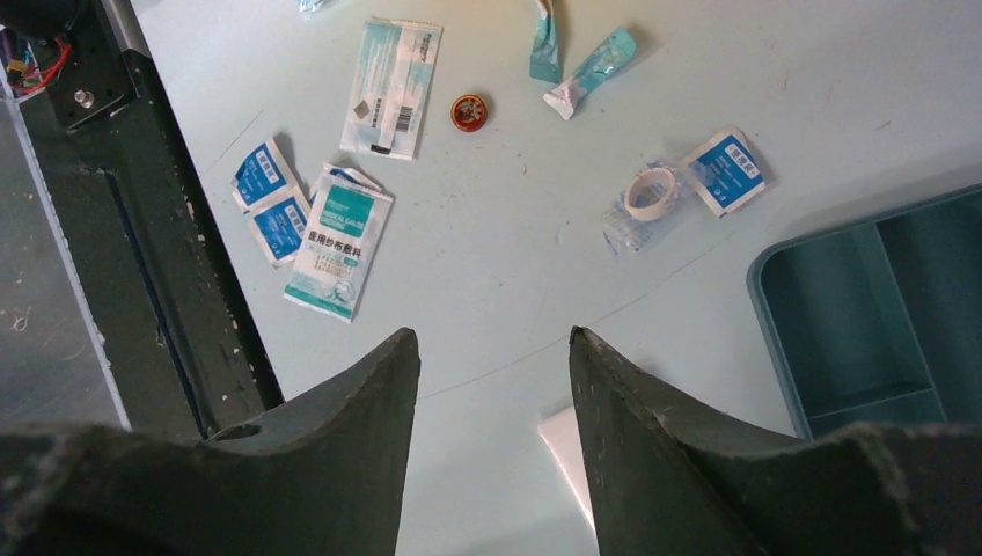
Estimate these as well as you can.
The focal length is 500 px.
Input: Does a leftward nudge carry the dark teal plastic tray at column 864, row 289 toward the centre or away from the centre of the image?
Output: toward the centre
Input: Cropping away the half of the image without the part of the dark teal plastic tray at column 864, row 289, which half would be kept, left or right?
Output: right
